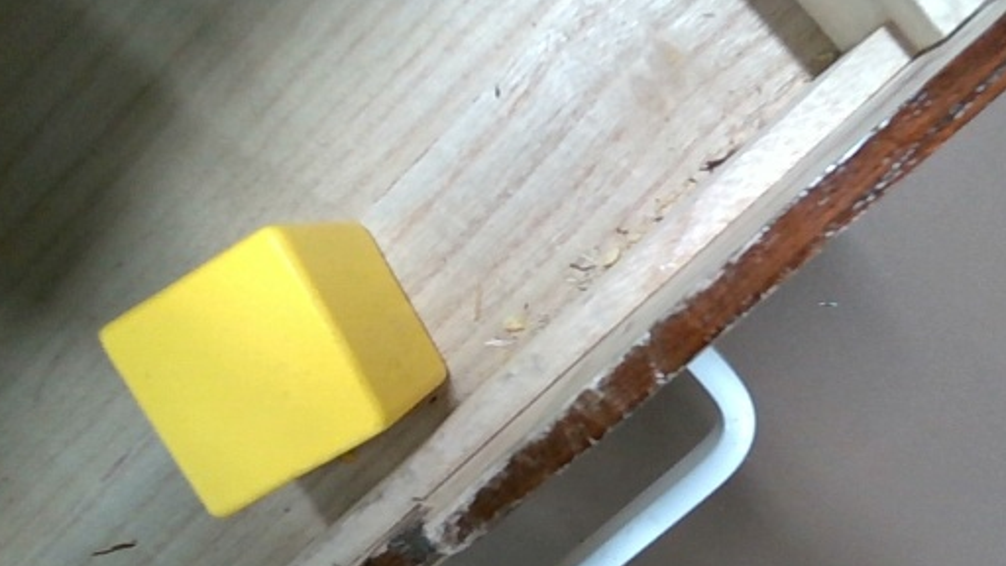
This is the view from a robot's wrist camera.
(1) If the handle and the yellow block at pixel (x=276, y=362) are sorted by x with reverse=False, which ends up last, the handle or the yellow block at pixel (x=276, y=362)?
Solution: the handle
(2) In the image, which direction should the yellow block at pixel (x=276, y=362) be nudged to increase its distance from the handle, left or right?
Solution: left
